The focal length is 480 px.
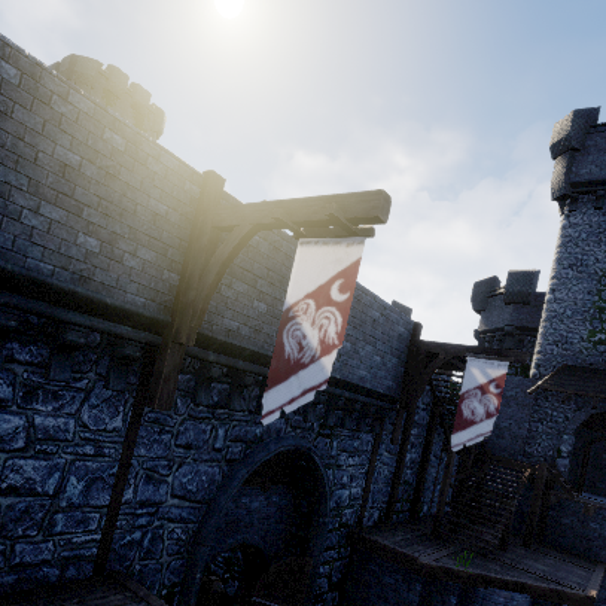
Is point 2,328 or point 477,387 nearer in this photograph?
point 2,328

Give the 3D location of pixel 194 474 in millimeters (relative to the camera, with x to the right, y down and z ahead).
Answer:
(-2183, 3417, 8968)

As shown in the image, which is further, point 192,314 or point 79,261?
point 192,314

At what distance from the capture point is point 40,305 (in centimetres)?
594

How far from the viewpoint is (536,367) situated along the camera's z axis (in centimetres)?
2346

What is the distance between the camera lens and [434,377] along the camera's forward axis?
19.4m

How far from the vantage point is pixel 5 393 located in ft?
19.5

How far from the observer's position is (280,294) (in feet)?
33.2

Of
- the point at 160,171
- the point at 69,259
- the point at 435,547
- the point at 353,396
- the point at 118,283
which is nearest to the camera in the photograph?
the point at 69,259

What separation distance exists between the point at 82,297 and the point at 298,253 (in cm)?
315

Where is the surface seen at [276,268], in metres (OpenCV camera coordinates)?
(-0.61, -0.66, 9.95)

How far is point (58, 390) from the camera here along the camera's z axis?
658 cm

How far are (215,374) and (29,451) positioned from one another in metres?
3.51

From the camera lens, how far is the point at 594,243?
23.8m

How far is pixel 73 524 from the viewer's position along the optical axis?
6.81 metres

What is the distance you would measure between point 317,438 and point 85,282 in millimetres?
8197

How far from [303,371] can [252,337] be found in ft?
10.0

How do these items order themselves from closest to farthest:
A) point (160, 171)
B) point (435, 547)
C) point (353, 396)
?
point (160, 171) < point (353, 396) < point (435, 547)

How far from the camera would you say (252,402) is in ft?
33.9

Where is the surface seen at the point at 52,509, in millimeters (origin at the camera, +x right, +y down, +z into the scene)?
(-3808, 3136, 6523)

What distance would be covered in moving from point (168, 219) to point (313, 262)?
2439 millimetres

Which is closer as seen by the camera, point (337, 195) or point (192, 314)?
point (337, 195)

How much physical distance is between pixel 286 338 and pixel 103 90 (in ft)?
120
